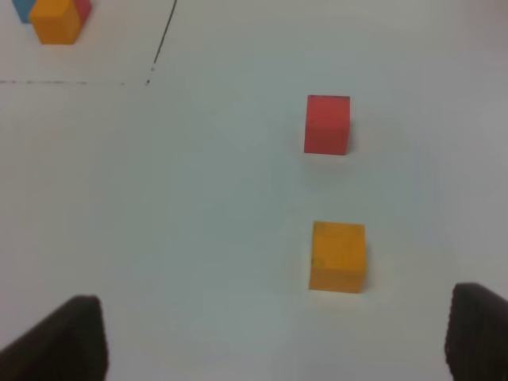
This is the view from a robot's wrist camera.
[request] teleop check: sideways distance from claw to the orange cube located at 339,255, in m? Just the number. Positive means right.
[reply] 0.065
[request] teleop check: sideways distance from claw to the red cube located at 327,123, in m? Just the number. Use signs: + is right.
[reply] 0.072
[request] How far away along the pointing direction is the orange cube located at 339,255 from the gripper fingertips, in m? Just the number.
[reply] 0.209
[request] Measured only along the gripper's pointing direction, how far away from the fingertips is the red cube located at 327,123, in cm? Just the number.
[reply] 32.7
